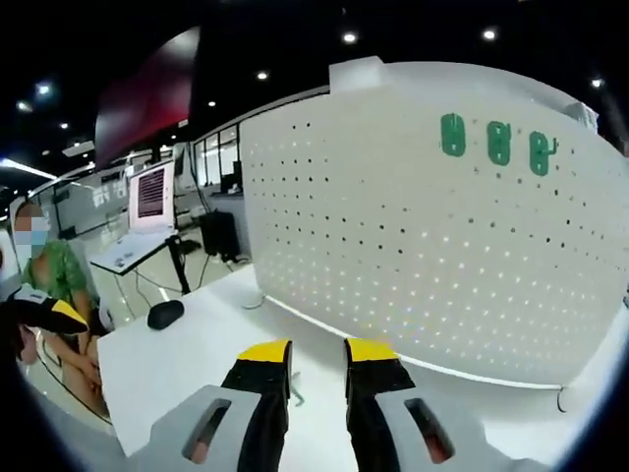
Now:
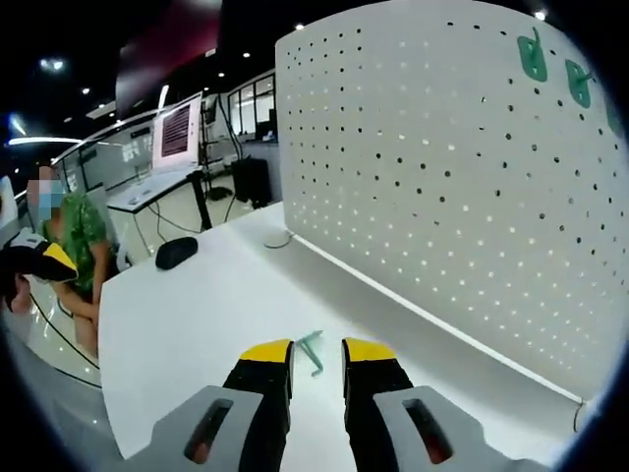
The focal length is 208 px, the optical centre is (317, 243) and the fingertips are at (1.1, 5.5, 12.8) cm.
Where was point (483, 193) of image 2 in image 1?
[434, 241]
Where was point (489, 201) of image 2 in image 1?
[439, 247]
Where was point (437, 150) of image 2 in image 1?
[392, 213]
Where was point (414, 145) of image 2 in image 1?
[372, 209]
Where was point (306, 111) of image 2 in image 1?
[276, 180]
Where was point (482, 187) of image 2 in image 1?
[433, 237]
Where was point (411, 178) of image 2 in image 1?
[372, 237]
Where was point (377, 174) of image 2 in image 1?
[344, 235]
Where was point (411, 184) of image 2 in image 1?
[373, 242]
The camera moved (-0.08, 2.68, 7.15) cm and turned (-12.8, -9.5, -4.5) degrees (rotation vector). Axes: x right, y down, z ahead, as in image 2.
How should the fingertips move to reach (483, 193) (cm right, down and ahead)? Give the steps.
Same point in image 1: (434, 241)
Lens distortion: too large to triangulate
Depth: about 13.6 cm
Right of the camera: about 14.5 cm
Down from the camera: about -4.4 cm
From the fingertips = (right, down, depth) - fingertips = (14.5, -4.4, 13.6) - (1.1, 5.5, 12.8) = (13.4, -9.9, 0.8) cm
Would the fingertips close on that exact spot? no
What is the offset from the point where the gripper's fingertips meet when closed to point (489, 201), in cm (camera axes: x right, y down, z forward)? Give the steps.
Same point in image 1: (439, 247)
Lens distortion: too large to triangulate
Depth: about 13.3 cm
Right of the camera: about 15.1 cm
Down from the camera: about -3.7 cm
From the fingertips = (right, down, depth) - fingertips = (15.1, -3.7, 13.3) - (1.1, 5.5, 12.8) = (14.0, -9.2, 0.5) cm
Would the fingertips close on that exact spot? no
